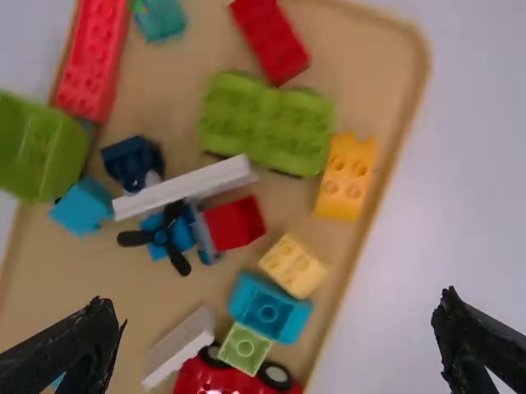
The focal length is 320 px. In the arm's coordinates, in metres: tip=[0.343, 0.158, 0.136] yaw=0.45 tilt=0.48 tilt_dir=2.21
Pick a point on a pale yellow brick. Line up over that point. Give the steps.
Pale yellow brick: at (293, 264)
Where the gripper would land: (290, 248)
Offset right in the picture: about 0.002 m
Offset up in the picture: about -0.012 m
Picture right, in the arm's axes = (cos(yaw), sin(yaw)) = (cos(0.45), sin(0.45)) = (0.900, 0.435)
Picture up, in the arm's axes = (-sin(yaw), cos(yaw)) = (-0.435, 0.900)
Move = offset right * picture right + offset up * picture up = 0.002 * (0.900, 0.435) + (-0.012) * (-0.435, 0.900) = (0.007, -0.010) m
Goal = tip + move = (0.343, 0.158) + (0.007, -0.010) = (0.350, 0.148) m
Length of the move = sqrt(0.007^2 + (-0.010)^2) = 0.012 m
Lined up before moving (within 0.02 m)? 0.012 < 0.02, so yes
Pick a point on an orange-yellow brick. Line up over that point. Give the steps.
Orange-yellow brick: at (345, 177)
Where the gripper would land: (290, 248)
Offset right in the picture: about 0.040 m
Offset up in the picture: about 0.053 m
Picture right, in the arm's axes = (cos(yaw), sin(yaw)) = (cos(0.45), sin(0.45)) = (0.900, 0.435)
Picture up, in the arm's axes = (-sin(yaw), cos(yaw)) = (-0.435, 0.900)
Move = offset right * picture right + offset up * picture up = 0.040 * (0.900, 0.435) + 0.053 * (-0.435, 0.900) = (0.013, 0.065) m
Goal = tip + move = (0.343, 0.158) + (0.013, 0.065) = (0.356, 0.223) m
Length of the move = sqrt(0.013^2 + 0.065^2) = 0.066 m
Lined up before moving (within 0.02 m)? 0.066 >= 0.02, so no
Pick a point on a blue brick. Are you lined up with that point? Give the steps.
Blue brick: at (270, 308)
Where the gripper would land: (290, 248)
Offset right in the picture: about -0.015 m
Offset up in the picture: about -0.046 m
Picture right, in the arm's axes = (cos(yaw), sin(yaw)) = (cos(0.45), sin(0.45)) = (0.900, 0.435)
Picture up, in the arm's axes = (-sin(yaw), cos(yaw)) = (-0.435, 0.900)
Move = offset right * picture right + offset up * picture up = -0.015 * (0.900, 0.435) + (-0.046) * (-0.435, 0.900) = (0.007, -0.048) m
Goal = tip + move = (0.343, 0.158) + (0.007, -0.048) = (0.350, 0.110) m
Length of the move = sqrt(0.007^2 + (-0.048)^2) = 0.049 m
Lined up (within 0.02 m)? 0.049 >= 0.02, so no
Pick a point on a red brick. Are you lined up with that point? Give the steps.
Red brick: at (271, 42)
Where the gripper would land: (290, 248)
Offset right in the picture: about -0.012 m
Offset up in the picture: about 0.150 m
Picture right, in the arm's axes = (cos(yaw), sin(yaw)) = (cos(0.45), sin(0.45)) = (0.900, 0.435)
Picture up, in the arm's axes = (-sin(yaw), cos(yaw)) = (-0.435, 0.900)
Move = offset right * picture right + offset up * picture up = -0.012 * (0.900, 0.435) + 0.150 * (-0.435, 0.900) = (-0.076, 0.130) m
Goal = tip + move = (0.343, 0.158) + (-0.076, 0.130) = (0.267, 0.288) m
Length of the move = sqrt((-0.076)^2 + 0.130^2) = 0.151 m
Lined up (within 0.02 m)? 0.151 >= 0.02, so no
